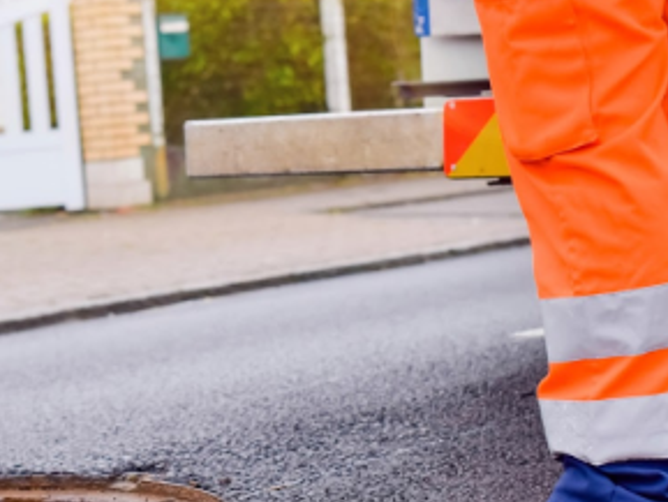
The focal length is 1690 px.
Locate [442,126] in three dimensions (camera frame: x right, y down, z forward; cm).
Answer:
(25, -29, 401)

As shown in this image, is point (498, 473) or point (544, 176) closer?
point (544, 176)

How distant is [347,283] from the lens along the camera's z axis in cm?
823

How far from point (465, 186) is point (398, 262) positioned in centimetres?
536

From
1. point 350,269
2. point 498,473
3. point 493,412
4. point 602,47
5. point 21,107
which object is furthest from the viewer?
point 21,107

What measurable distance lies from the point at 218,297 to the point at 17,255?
2.56 metres

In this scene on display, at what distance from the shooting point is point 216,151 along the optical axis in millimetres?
4515

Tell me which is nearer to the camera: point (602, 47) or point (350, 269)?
point (602, 47)

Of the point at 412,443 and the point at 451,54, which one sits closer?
the point at 412,443

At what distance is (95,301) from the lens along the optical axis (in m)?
7.76

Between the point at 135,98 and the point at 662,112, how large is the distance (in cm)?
1094

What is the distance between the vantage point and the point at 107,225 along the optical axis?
1184cm

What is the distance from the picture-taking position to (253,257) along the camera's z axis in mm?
9368

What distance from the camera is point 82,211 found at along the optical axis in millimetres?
13089

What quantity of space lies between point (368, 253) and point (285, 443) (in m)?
5.44

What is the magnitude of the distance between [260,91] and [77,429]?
10.3 meters

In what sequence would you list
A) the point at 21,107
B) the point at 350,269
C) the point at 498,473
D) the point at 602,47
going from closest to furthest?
1. the point at 602,47
2. the point at 498,473
3. the point at 350,269
4. the point at 21,107

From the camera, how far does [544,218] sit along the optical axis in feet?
7.89

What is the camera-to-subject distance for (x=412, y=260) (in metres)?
9.02

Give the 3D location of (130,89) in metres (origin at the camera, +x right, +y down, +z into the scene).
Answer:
(-1.59, -1.27, 13.17)

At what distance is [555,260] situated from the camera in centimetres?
240

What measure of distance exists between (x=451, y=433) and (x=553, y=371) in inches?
55.8

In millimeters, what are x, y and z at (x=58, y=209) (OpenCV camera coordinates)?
(-2172, -330, 13261)
